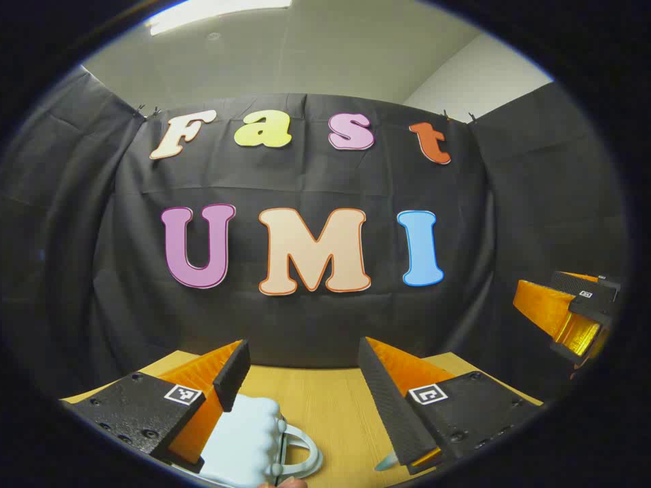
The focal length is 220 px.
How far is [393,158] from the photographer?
2.375 feet

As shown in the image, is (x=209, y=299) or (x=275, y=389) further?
(x=209, y=299)

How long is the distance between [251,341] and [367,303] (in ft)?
1.29

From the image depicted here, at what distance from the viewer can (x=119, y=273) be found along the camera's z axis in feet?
1.85

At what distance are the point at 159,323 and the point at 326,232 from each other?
724 mm

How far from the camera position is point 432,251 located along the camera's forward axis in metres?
0.69

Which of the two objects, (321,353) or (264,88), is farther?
(264,88)

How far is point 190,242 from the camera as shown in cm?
60.6

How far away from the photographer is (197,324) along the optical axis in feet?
1.96

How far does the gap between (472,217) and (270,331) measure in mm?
891

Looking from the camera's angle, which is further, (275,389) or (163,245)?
(163,245)

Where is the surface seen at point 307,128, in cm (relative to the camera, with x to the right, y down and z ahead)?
(-5.7, -49.8, 71.5)

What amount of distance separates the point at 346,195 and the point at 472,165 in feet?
2.17

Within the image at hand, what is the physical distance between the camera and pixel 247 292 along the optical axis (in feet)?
2.01

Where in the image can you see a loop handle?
[314, 449]

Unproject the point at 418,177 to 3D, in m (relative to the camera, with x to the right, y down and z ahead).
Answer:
(0.349, -0.278, 0.724)

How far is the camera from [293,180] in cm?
67.4

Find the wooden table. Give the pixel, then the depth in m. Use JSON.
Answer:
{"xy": [333, 400], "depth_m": 0.430}

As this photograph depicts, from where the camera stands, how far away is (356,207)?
0.69 meters
